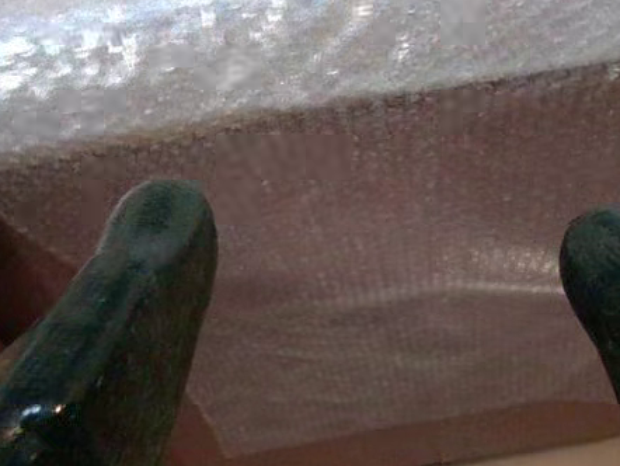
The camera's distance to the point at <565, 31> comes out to 268 millimeters.
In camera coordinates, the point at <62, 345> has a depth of 64 millimeters.
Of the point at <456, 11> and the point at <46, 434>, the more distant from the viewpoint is the point at <456, 11>.
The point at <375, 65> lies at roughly 281 millimeters from the camera.
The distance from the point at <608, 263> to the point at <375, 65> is 215 millimeters.
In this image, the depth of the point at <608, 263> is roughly 86 millimeters.
